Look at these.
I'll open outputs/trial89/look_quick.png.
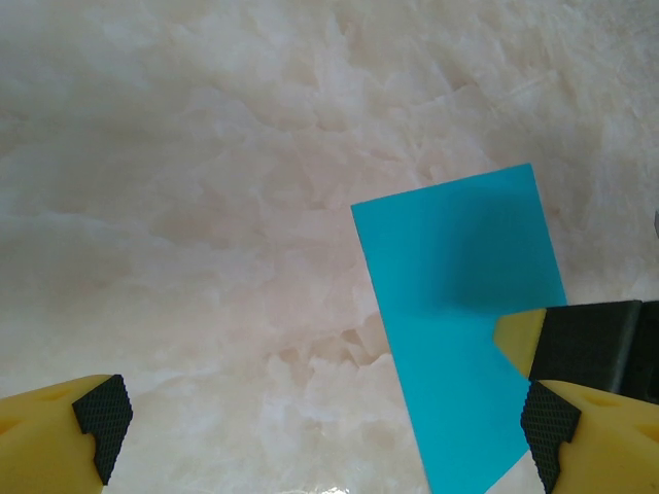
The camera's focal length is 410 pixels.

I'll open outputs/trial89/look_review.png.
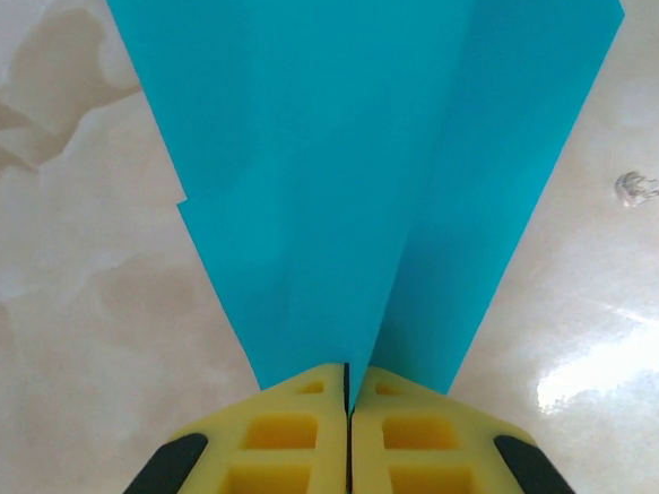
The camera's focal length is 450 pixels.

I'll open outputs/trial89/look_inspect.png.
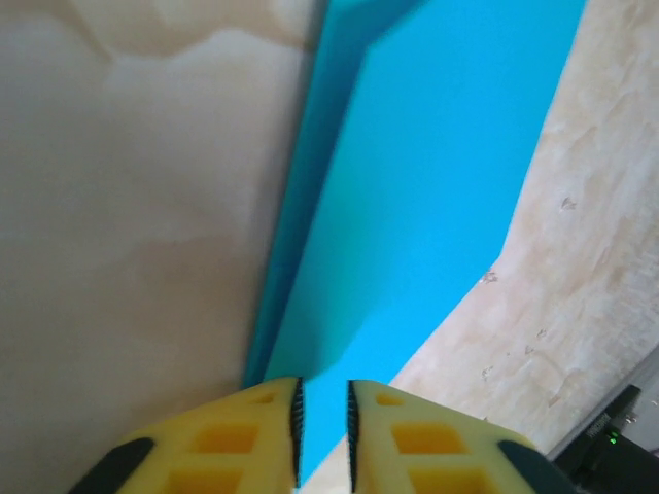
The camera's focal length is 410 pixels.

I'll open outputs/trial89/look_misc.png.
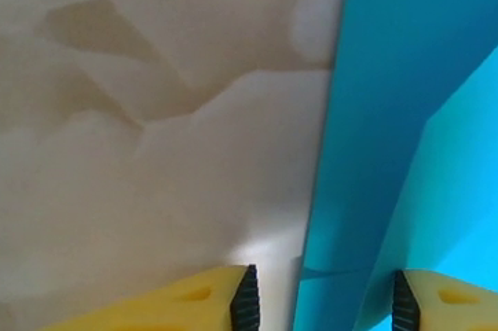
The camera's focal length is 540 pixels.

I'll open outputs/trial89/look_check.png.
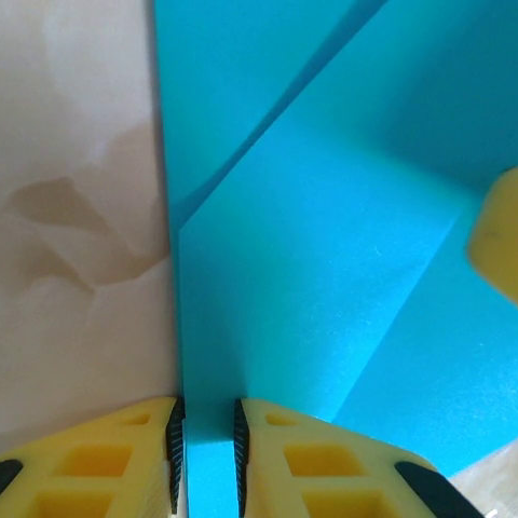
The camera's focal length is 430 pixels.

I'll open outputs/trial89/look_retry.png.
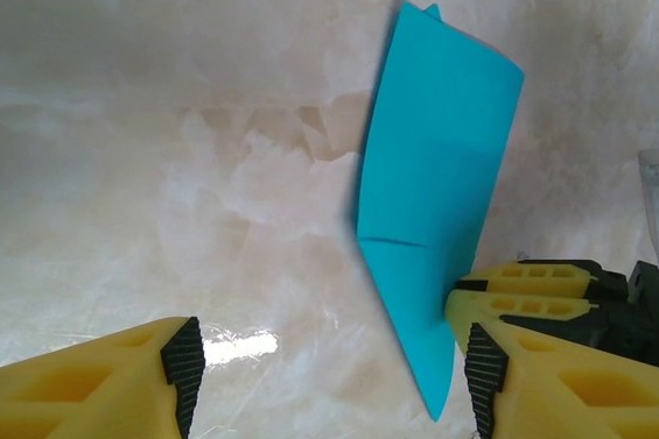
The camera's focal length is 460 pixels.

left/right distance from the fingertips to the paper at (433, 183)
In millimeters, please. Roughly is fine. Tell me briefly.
Roughly 46 mm to the right.
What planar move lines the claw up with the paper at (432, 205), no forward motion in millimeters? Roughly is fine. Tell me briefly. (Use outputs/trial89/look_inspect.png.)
Just 28 mm to the right and 36 mm up.
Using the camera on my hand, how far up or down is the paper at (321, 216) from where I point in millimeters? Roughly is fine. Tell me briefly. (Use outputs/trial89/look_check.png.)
Offset is 42 mm up.
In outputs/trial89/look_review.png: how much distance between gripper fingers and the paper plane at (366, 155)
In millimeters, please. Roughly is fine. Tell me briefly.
49 mm in a straight line.
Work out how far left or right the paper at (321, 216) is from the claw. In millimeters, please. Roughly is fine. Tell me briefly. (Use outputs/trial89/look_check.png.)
Should be 23 mm to the right.
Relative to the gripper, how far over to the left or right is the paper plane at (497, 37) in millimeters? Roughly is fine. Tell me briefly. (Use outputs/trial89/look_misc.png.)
32 mm to the right to line up with the paper plane at (497, 37).
